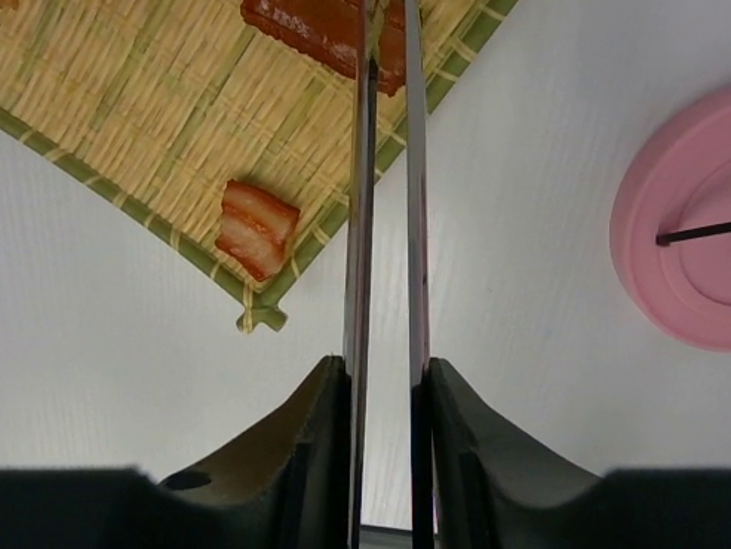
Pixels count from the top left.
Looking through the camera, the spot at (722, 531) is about 3.1 cm away.
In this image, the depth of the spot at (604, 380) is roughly 30.4 cm.
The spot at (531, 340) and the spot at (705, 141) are 12.2 cm apart.
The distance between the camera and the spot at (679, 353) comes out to 29.4 cm.
